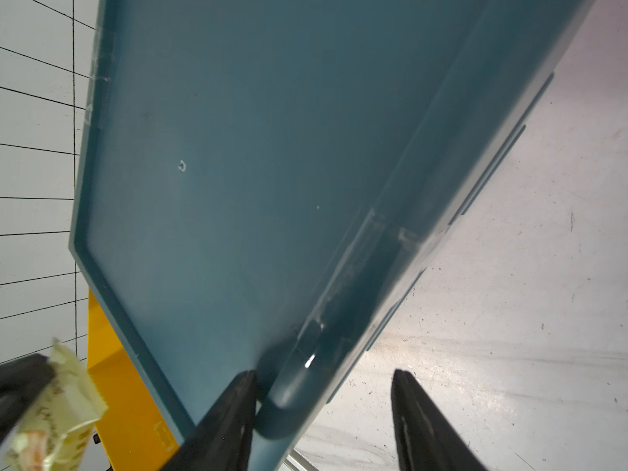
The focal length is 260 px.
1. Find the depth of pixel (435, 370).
268 mm.
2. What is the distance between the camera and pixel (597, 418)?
201 mm.
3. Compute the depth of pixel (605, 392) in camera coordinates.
197 mm.
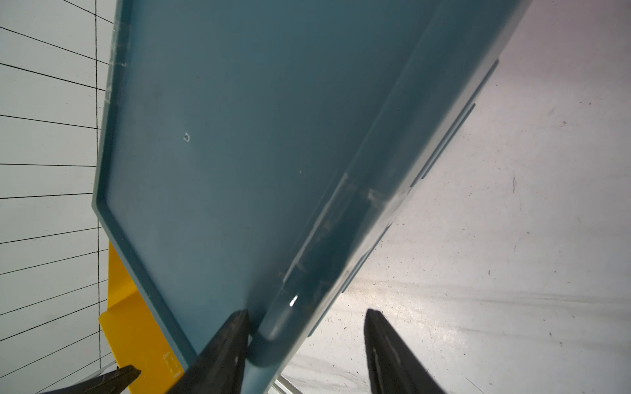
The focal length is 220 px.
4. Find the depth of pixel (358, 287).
300 mm.
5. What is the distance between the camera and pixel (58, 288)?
522 mm.
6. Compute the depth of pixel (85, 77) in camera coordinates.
485 mm.
